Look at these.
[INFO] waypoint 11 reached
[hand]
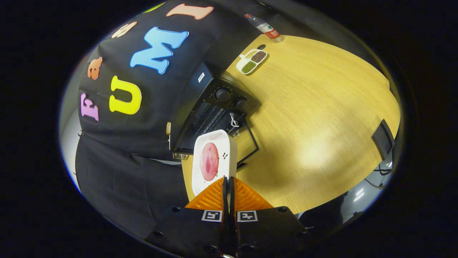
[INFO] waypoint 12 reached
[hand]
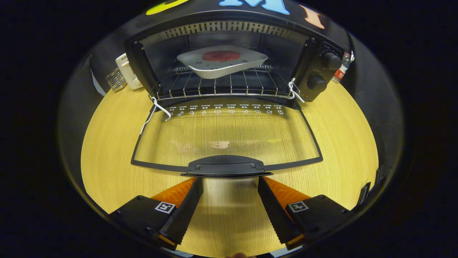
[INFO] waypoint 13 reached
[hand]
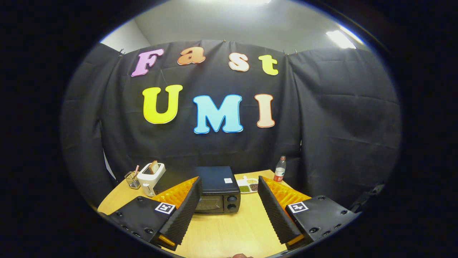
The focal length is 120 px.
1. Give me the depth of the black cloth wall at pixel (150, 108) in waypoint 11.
I'd estimate 636 mm.
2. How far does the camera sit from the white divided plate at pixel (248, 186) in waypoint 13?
Maybe 622 mm.
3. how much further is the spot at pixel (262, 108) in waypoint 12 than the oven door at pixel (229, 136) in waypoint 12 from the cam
I'd say 37 mm.
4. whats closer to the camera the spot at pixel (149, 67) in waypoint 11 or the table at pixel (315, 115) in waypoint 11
The table at pixel (315, 115) in waypoint 11 is nearer.
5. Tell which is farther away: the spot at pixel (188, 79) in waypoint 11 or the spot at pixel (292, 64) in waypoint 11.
Farther: the spot at pixel (188, 79) in waypoint 11
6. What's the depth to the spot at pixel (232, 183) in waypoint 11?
It's about 121 mm away.
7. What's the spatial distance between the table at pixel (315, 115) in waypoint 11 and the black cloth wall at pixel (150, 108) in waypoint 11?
Roughly 882 mm in a straight line.
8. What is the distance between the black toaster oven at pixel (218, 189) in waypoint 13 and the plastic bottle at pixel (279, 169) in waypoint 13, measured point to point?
About 448 mm apart.
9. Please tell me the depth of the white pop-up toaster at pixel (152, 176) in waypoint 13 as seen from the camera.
Looks like 414 mm.
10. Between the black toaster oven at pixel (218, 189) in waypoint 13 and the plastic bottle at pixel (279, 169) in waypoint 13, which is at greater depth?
The plastic bottle is deeper.
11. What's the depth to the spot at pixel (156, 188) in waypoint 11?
Close to 684 mm.
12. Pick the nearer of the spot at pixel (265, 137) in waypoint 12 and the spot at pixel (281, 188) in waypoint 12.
That's the spot at pixel (281, 188) in waypoint 12.
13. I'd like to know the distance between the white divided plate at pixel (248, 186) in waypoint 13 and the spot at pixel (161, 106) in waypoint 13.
Around 855 mm.
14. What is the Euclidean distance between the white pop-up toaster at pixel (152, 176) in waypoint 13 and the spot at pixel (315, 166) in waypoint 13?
Just about 1130 mm.
